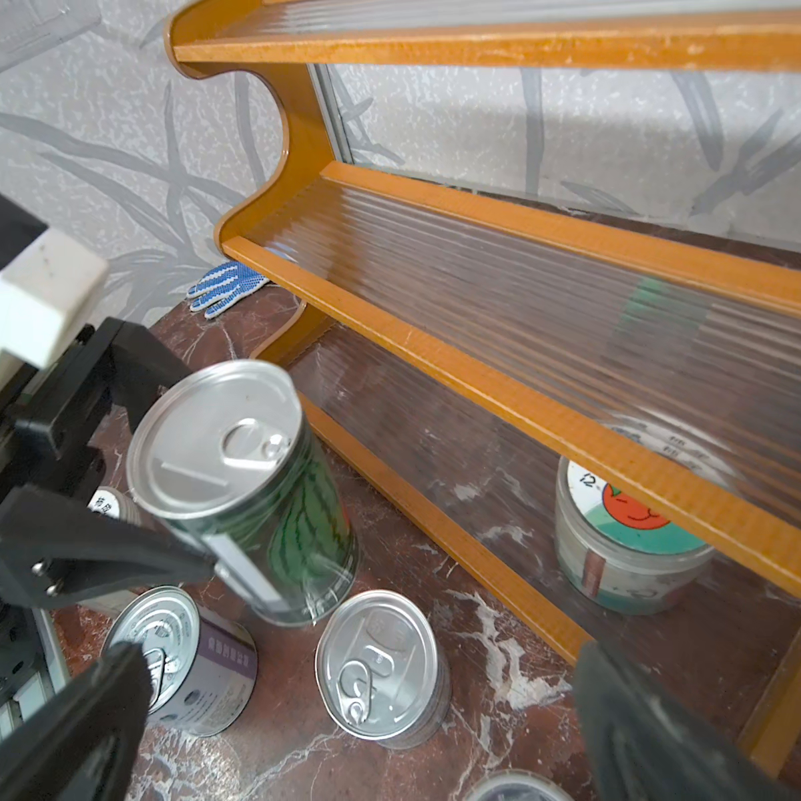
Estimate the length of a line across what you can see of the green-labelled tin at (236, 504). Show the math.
Real span: about 6.5 cm
Edge pixels: (175, 531), (327, 466)
Span in the image = sqrt((327 - 175)^2 + (531 - 466)^2) = 165 px
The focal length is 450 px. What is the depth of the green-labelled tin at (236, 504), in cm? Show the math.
Distance = focal length * real span / span in the image = 450 * 6.5 / 165 = 17.7 cm
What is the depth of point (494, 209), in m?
0.329
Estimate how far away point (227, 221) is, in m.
0.422
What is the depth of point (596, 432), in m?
0.206
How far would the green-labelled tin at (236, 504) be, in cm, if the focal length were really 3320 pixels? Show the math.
Distance = focal length * real span / span in the image = 3320 * 6.5 / 165 = 130.8 cm
